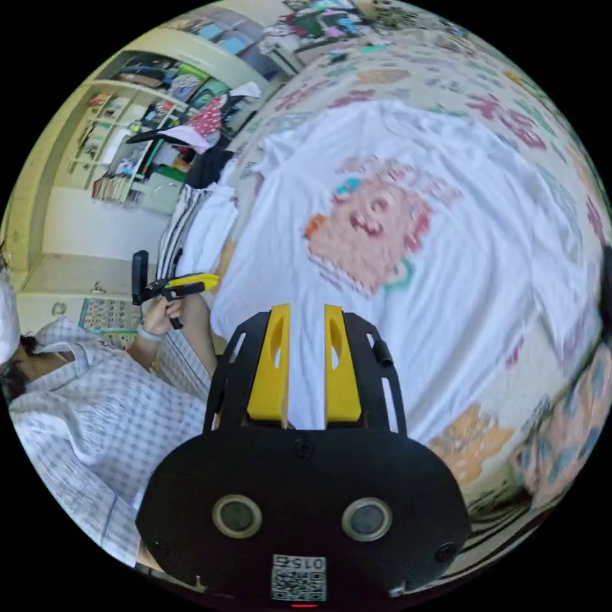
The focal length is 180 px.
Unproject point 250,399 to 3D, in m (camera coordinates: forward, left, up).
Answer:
(0.063, 0.022, -0.034)

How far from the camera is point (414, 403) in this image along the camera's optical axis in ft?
0.609

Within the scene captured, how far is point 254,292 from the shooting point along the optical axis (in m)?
0.341

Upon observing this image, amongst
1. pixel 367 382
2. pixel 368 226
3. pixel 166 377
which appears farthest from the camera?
pixel 166 377

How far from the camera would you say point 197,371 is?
16.75 inches

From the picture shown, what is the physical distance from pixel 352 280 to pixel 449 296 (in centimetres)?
12.5

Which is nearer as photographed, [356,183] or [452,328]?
[452,328]

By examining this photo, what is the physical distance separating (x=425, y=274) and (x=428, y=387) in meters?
0.137

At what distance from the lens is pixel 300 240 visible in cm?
28.4

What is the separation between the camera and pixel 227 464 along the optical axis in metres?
0.038

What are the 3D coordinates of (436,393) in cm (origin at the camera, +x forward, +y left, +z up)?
(17.2, -15.9, -10.0)

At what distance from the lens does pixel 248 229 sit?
13.82 inches

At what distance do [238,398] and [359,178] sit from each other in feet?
1.028

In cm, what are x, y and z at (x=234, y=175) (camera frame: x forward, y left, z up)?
(43.3, 22.3, 41.7)

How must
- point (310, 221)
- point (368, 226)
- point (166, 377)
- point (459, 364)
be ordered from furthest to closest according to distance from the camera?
point (166, 377), point (310, 221), point (368, 226), point (459, 364)

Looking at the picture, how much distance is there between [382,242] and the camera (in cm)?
21.3

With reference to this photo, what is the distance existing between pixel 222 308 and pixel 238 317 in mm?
65

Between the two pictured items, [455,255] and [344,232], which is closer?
[455,255]

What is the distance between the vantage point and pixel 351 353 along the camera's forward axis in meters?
0.082

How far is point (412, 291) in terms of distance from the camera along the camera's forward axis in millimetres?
194

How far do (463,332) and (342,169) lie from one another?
11.90 inches

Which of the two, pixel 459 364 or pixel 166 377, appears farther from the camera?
pixel 166 377

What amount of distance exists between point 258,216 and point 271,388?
1.203ft
